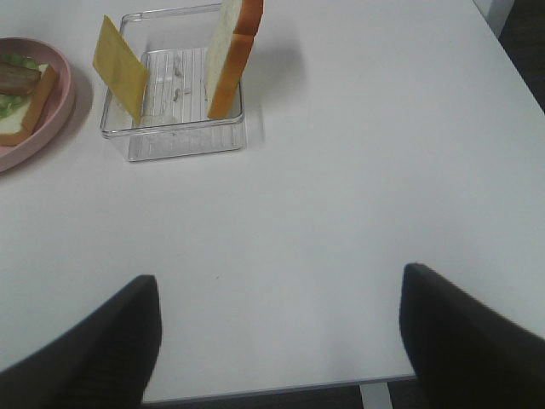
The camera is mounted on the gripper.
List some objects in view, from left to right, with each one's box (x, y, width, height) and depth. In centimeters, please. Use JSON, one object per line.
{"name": "pink plate", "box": [0, 37, 75, 135], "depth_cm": 44.2}
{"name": "bread slice", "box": [0, 64, 58, 82], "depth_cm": 43.4}
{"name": "yellow cheese slice", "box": [93, 15, 56, 109], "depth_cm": 45.1}
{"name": "clear plastic container", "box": [100, 4, 145, 157], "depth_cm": 52.4}
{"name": "bread slice", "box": [205, 0, 58, 119], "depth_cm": 37.9}

